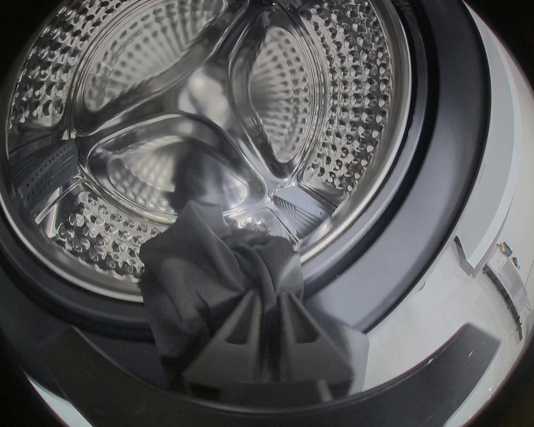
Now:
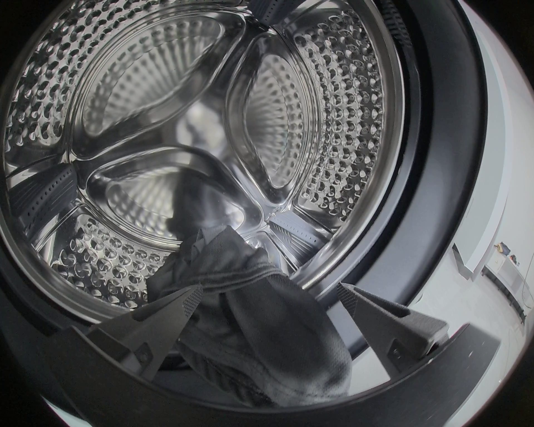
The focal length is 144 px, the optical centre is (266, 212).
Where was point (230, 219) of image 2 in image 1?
[233, 193]
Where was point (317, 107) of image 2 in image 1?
[323, 80]
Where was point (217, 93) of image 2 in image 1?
[220, 63]
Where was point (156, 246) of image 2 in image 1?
[157, 222]
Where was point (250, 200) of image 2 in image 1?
[254, 173]
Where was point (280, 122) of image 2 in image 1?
[285, 96]
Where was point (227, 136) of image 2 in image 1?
[232, 107]
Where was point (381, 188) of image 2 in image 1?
[390, 151]
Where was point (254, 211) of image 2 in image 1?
[258, 185]
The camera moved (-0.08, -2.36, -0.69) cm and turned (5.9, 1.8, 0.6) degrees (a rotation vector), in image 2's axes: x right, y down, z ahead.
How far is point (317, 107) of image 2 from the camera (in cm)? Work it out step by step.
Match in image 1: (323, 80)
Lens distortion: too large to triangulate
Estimated depth ≈ 26.5 cm
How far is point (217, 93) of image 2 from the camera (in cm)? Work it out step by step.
Match in image 1: (220, 63)
Lens distortion: too large to triangulate
Estimated depth ≈ 18.1 cm
